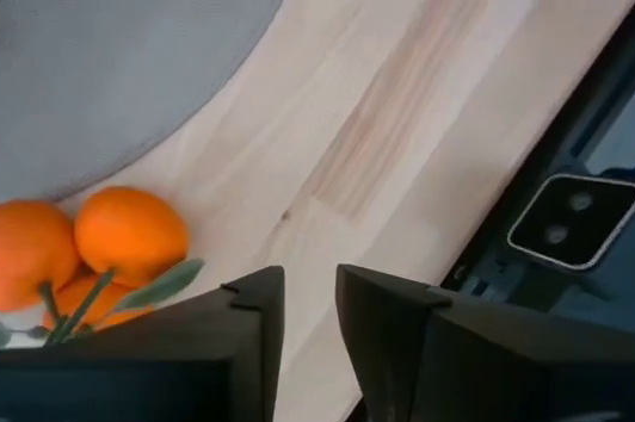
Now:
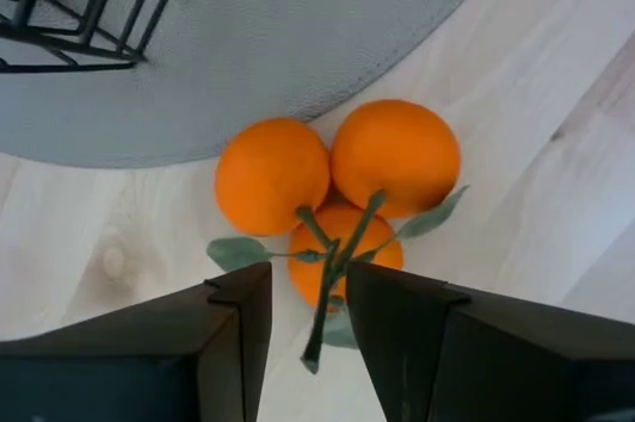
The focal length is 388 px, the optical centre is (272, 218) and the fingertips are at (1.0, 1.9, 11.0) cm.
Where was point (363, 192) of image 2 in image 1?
[97, 269]
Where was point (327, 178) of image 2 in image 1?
[69, 254]
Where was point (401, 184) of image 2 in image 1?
[128, 262]
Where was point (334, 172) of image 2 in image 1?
[77, 248]
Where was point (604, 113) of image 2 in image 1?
[318, 200]
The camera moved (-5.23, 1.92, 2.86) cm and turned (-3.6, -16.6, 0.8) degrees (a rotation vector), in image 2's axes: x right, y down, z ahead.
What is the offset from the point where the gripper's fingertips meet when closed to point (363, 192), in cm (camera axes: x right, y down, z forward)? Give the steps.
Same point in image 1: (97, 269)
Lens distortion: small
Corrected for the turn = (97, 269) rotated by (3.6, 16.6, -0.8) degrees = (221, 243)
Disparity in x = 221 - 363 = -142 px
Pixels from centre = 221 - 272 = -51 px
Depth = (focal length * move right - pixels from centre * move ahead) / disparity = (388 * (-5.23) - (-51) * 2.86) / (-142) = (-2029.24 - (-145.86)) / (-142) = -1883.38 / (-142) = 13.3 cm
Right of the camera = (x - centre x) * depth / focal length = (363 - 272) * 13.3 / 388 = 3.1 cm
Down from the camera = (y - centre y) * depth / focal length = (192 - 218) * 13.3 / 388 = -0.9 cm
Offset = (right, down, depth) - fingertips = (3.1, -0.9, 13.3) - (1.0, 1.9, 11.0) = (2.1, -2.8, 2.3) cm
Is that point where the fingertips would close? no
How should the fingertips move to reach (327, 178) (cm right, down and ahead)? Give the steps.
Same point in image 1: (69, 254)
Lens distortion: small
Corrected for the turn = (69, 254) rotated by (3.6, 16.6, -0.8) degrees = (197, 229)
Disparity in x = 197 - 327 = -130 px
Pixels from centre = 197 - 272 = -75 px
Depth = (focal length * move right - pixels from centre * move ahead) / disparity = (388 * (-5.23) - (-75) * 2.86) / (-130) = (-2029.24 - (-214.5)) / (-130) = -1814.74 / (-130) = 14.0 cm
Right of the camera = (x - centre x) * depth / focal length = (327 - 272) * 14.0 / 388 = 2.0 cm
Down from the camera = (y - centre y) * depth / focal length = (178 - 218) * 14.0 / 388 = -1.4 cm
Offset = (right, down, depth) - fingertips = (2.0, -1.4, 14.0) - (1.0, 1.9, 11.0) = (1.0, -3.3, 3.0) cm
Is that point where the fingertips would close? no
